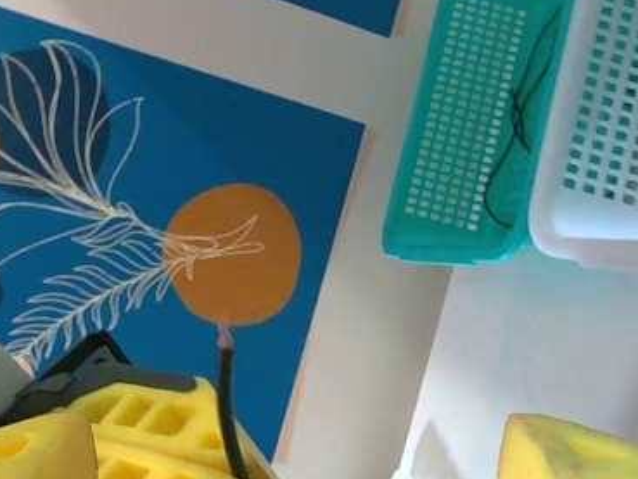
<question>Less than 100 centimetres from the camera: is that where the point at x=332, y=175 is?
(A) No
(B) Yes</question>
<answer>B</answer>
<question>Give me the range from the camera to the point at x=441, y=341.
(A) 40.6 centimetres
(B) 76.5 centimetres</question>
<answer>B</answer>
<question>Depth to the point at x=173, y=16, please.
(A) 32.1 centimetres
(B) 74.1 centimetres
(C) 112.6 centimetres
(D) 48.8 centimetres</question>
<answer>B</answer>
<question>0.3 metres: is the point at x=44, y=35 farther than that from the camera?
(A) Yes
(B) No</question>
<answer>A</answer>
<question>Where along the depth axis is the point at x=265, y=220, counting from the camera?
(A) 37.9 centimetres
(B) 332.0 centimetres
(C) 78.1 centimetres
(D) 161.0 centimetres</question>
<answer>C</answer>
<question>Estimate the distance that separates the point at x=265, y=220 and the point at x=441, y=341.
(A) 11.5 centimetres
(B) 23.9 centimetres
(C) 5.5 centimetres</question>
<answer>B</answer>
